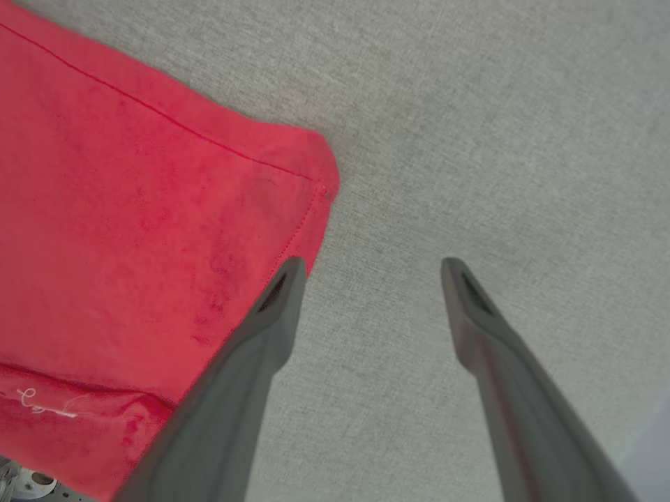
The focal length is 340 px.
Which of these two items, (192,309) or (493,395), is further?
(192,309)

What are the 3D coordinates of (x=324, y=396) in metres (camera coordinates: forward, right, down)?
(0.205, -0.006, 0.086)

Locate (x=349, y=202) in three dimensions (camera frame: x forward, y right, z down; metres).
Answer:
(0.173, 0.007, -0.025)

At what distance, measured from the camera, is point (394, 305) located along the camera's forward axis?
190mm

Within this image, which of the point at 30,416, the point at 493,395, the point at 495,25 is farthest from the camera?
the point at 30,416

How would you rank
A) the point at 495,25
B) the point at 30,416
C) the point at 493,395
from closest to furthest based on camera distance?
1. the point at 493,395
2. the point at 495,25
3. the point at 30,416

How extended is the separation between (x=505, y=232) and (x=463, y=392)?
10.4 centimetres

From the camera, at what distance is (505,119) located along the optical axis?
0.548 feet

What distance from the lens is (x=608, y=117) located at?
171 mm

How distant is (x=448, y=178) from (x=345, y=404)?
0.476 feet

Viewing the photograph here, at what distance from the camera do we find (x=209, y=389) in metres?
0.067

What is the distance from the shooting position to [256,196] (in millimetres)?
162

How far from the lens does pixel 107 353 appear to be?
18.7 cm

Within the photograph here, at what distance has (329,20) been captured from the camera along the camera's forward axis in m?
0.152

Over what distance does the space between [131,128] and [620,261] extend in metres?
0.275

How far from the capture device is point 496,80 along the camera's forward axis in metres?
0.163

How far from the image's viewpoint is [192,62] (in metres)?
0.154

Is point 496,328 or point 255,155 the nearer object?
point 496,328

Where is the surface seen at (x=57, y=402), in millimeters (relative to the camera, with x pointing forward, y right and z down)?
(187, -145, 80)

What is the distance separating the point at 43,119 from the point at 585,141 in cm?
26.5

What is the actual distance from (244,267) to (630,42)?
0.778 ft

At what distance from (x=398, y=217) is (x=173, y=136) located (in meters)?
0.112

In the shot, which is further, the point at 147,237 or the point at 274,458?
the point at 274,458
